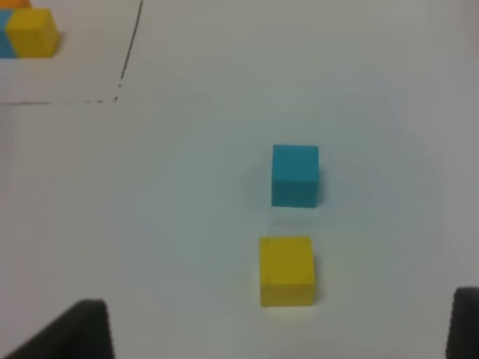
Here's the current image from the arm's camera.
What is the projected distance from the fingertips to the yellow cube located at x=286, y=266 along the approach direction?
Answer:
Ignoring sideways offset, the yellow cube located at x=286, y=266 is ahead of the fingertips along the tool axis by 8.4 inches.
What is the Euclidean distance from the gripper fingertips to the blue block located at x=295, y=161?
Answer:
The distance separating the blue block located at x=295, y=161 from the fingertips is 12.0 inches.
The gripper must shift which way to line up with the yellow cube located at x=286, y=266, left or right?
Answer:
With respect to the fingers, the yellow cube located at x=286, y=266 is located on the right.
